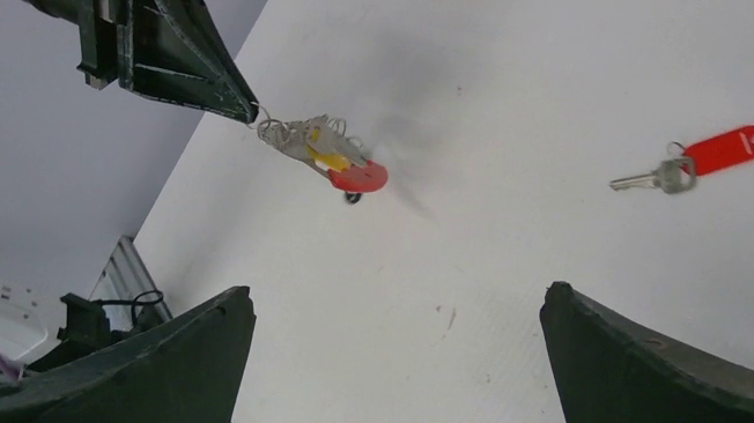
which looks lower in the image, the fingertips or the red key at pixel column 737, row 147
The fingertips are lower in the image.
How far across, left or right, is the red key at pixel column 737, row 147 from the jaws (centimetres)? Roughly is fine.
Estimate: 21 centimetres right.
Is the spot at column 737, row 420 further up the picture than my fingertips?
No.
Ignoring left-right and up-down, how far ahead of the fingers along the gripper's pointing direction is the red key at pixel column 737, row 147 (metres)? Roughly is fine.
About 0.16 metres, forward only.
